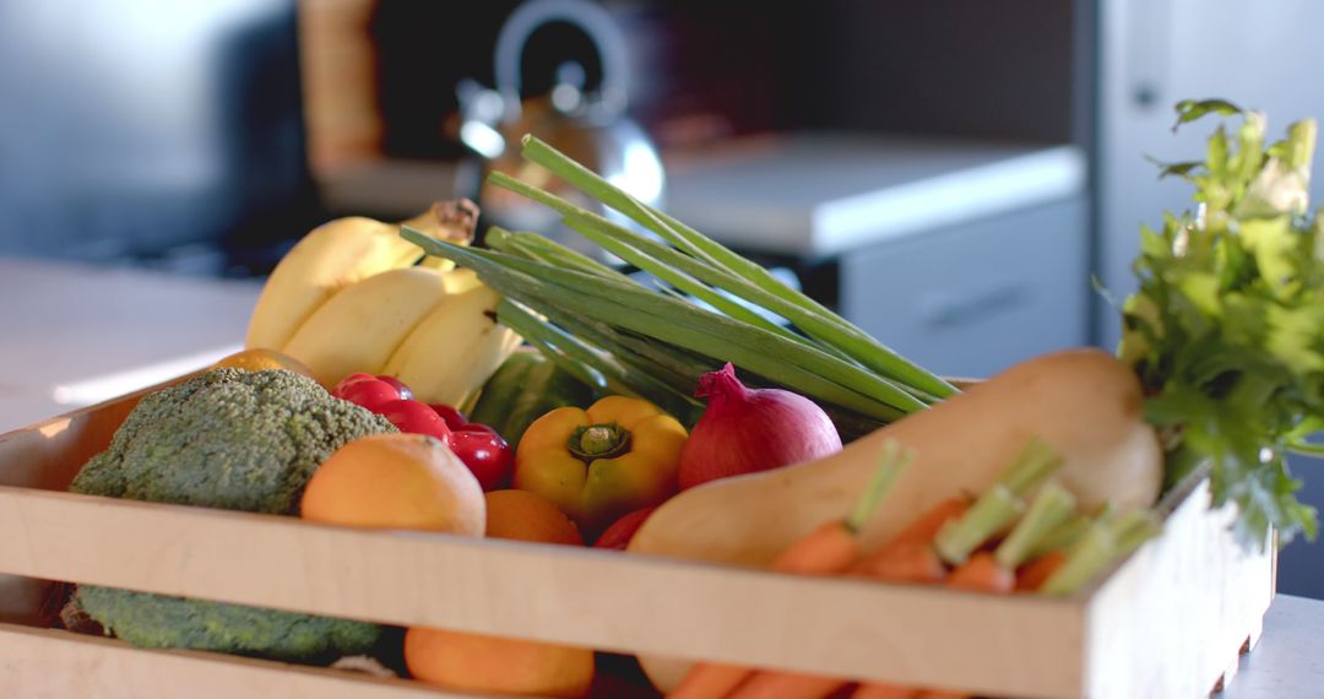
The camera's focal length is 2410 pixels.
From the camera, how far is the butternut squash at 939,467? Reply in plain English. 97.1 cm.
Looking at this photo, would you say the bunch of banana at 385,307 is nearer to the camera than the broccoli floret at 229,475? No.
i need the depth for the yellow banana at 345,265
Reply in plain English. I'd say 133.2 cm.
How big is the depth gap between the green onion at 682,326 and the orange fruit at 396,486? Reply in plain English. Roughly 20.9 cm.
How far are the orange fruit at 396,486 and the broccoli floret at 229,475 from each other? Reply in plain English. About 8.7 cm.
